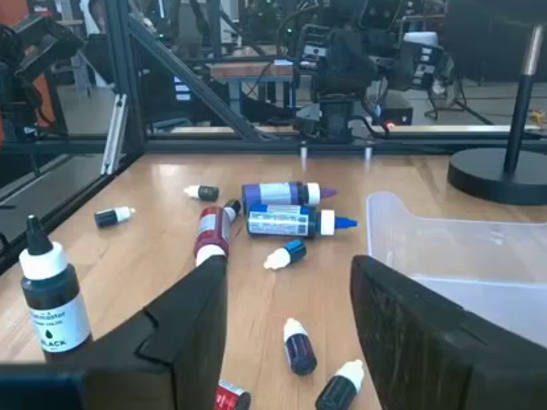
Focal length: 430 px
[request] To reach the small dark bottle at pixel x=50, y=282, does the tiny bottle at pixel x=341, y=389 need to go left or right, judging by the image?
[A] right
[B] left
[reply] [B]
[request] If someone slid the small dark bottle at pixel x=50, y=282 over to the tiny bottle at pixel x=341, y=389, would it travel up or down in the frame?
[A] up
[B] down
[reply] [B]
